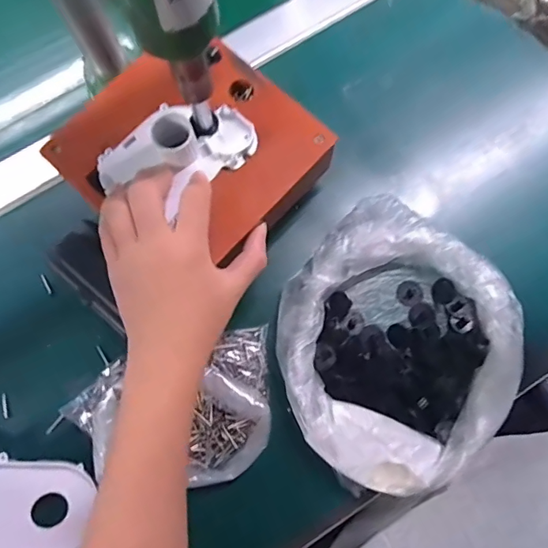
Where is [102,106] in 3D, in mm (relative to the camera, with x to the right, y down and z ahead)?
(-125, -122, 336)

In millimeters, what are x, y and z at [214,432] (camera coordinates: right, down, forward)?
(-45, 119, 346)

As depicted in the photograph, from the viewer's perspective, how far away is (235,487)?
1.108 ft

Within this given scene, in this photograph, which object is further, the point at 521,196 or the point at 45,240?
the point at 45,240

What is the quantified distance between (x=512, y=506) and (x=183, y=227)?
24.7cm

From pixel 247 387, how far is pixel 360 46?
31.5 cm

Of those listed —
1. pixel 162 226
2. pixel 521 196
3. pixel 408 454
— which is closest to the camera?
pixel 162 226

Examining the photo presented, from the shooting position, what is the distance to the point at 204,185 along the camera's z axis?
1.010 feet

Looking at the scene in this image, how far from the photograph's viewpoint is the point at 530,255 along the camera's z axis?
39.2 centimetres

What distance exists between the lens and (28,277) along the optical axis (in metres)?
0.411

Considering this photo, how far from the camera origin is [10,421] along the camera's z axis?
1.156ft

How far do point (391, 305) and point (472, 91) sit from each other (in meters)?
0.195

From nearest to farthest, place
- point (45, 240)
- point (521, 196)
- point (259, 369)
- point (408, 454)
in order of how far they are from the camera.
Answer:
1. point (408, 454)
2. point (259, 369)
3. point (521, 196)
4. point (45, 240)

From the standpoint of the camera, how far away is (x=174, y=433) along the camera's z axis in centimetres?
28.2

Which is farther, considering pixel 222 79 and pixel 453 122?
pixel 453 122

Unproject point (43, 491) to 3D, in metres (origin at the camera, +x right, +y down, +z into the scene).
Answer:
(-0.160, 0.151, 0.320)

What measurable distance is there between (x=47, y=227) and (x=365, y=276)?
30.1 centimetres

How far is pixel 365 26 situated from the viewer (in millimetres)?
417

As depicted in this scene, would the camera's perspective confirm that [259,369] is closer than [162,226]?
No

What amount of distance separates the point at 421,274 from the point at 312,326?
4.14 inches

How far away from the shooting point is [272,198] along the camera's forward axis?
1.060 ft

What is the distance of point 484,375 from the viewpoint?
34.2cm

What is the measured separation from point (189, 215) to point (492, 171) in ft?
0.870
